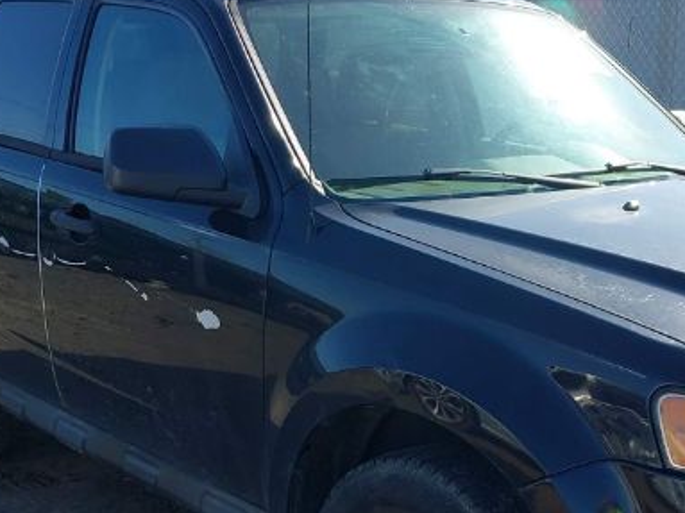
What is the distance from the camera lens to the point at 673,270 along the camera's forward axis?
98.9 inches

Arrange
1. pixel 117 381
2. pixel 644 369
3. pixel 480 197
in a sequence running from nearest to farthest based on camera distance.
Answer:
pixel 644 369
pixel 480 197
pixel 117 381

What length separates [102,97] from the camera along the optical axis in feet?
12.7

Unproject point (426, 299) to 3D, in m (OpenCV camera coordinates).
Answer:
(0.19, 0.10, 2.61)

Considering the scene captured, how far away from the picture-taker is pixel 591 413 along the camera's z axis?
224 centimetres

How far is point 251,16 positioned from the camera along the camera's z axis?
11.3ft

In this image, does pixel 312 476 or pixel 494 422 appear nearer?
pixel 494 422

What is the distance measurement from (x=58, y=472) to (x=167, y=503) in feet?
2.15

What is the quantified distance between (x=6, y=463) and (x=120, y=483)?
608 mm

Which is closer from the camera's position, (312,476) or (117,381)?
(312,476)

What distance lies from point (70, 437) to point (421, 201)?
5.43 ft

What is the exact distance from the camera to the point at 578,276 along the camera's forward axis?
253 cm

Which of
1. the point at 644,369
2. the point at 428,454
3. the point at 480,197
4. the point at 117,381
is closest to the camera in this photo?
the point at 644,369

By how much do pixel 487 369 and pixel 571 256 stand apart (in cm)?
39

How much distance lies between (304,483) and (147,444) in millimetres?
809

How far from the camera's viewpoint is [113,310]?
3629 millimetres

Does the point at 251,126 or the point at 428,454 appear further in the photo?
the point at 251,126

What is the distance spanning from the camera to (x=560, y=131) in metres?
3.67

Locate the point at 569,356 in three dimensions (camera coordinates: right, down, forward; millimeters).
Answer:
(460, 202, 2302)

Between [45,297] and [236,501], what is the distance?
1.14 metres

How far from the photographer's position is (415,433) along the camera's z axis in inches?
110

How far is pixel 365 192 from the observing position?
312 centimetres

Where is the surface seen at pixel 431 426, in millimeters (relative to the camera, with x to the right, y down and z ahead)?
(204, 389, 2621)
